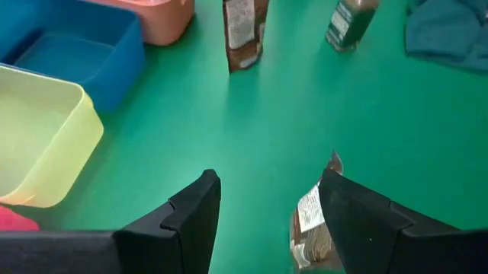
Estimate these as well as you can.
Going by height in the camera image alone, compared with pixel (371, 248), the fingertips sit higher.
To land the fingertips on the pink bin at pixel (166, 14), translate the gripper 12 cm to the left, 10 cm up and 26 cm forward.
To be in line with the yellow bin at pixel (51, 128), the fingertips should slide 25 cm to the left.
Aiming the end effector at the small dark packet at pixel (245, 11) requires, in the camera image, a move up.
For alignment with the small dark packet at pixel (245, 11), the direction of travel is left.
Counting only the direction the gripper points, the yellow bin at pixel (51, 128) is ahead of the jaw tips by 19 cm.
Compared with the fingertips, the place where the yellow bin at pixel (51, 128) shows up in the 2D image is higher.
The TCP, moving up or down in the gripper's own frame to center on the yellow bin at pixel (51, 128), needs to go 3 cm down.
